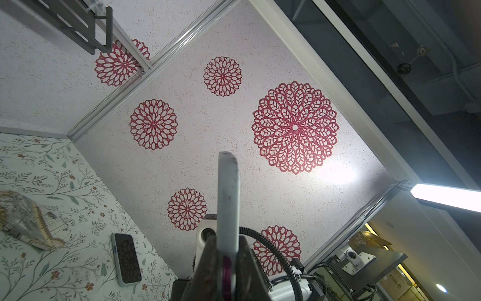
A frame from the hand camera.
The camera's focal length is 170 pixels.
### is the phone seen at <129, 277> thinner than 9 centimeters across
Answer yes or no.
yes

